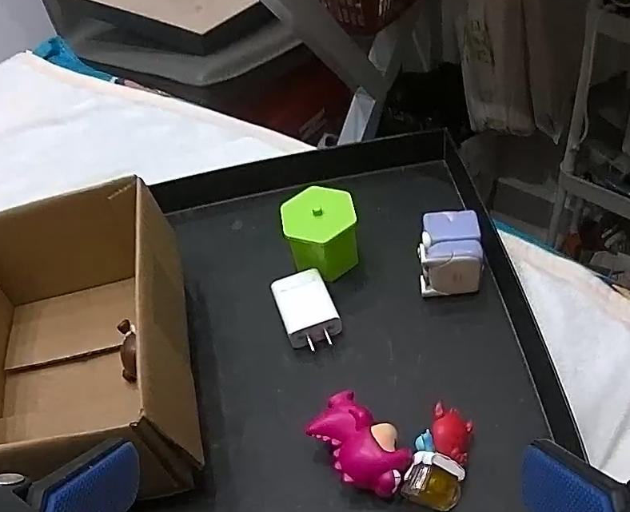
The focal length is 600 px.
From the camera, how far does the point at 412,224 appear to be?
443 mm

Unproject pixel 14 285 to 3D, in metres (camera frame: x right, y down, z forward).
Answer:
(-0.229, 0.019, 0.414)

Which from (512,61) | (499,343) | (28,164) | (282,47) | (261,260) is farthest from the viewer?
(282,47)

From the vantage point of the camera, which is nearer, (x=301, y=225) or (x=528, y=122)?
(x=301, y=225)

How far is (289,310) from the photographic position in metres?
0.382

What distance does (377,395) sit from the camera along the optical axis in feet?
1.155

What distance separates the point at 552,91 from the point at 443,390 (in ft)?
1.569

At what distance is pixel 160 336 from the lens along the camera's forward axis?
31.9 centimetres

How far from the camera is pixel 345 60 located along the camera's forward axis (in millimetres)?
752

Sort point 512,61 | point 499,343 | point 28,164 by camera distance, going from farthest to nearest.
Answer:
point 512,61
point 28,164
point 499,343

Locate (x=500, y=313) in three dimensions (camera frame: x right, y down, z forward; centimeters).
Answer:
(12.2, 3.7, 38.0)

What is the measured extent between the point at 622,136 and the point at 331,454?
0.612m

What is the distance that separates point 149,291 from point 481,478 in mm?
213

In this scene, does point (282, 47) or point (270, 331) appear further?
point (282, 47)

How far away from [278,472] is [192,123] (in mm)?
370

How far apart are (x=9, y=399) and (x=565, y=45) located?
68.2 cm

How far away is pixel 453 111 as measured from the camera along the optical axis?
0.835m

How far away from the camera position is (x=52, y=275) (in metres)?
0.416

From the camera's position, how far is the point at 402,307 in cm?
39.5

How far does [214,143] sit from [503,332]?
31.7cm

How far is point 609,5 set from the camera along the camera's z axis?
0.543 meters

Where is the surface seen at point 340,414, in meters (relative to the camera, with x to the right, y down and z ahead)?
(0.014, 0.087, 0.320)

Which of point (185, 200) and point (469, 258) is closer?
point (469, 258)
